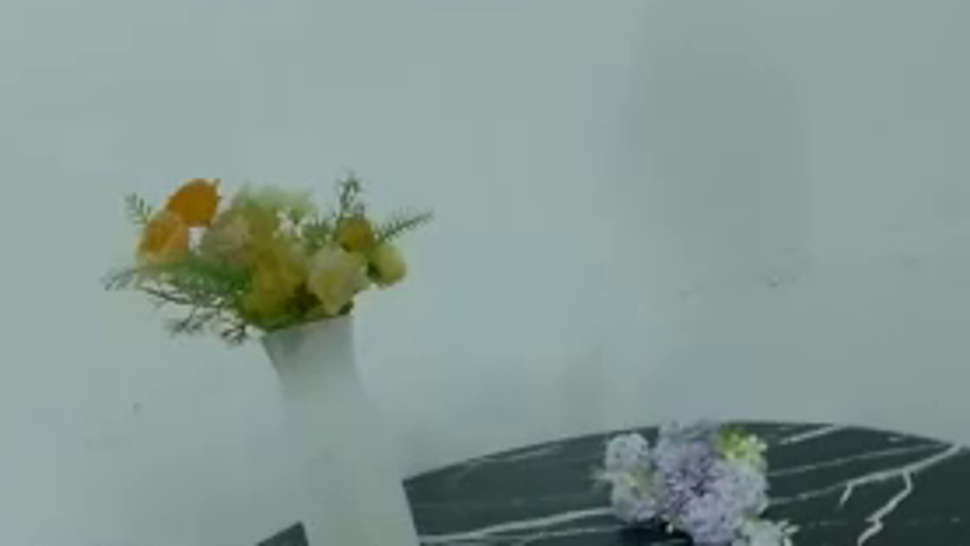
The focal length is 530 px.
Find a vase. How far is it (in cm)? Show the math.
Location: (355, 516)
Edges: (299, 471), (387, 447)
Size in the image = √((387 − 299)² + (471 − 447)²) = 91 px
Physical size ≈ 7.3 cm
Depth = focal length × physical size ÷ size in the image = 530 × 7.3 ÷ 91 = 42.5 cm
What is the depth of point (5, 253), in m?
0.476
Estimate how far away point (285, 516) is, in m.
0.629
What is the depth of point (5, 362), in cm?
47.2
